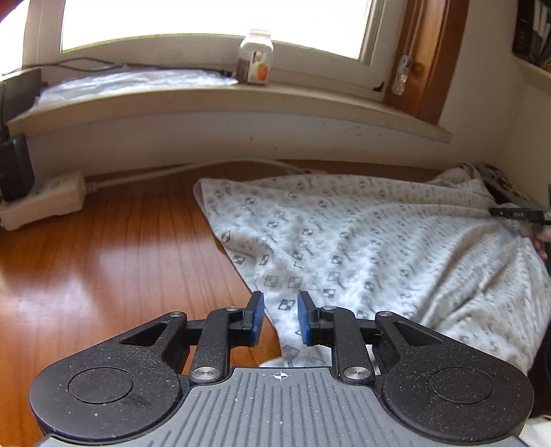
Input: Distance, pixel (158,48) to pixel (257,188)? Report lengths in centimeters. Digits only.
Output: 28
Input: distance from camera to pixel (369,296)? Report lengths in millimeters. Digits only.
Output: 188
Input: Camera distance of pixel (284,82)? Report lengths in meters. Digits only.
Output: 0.40
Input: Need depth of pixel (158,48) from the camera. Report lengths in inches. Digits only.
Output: 11
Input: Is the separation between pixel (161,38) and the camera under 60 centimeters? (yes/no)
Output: Yes
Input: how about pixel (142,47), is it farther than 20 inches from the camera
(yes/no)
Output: No
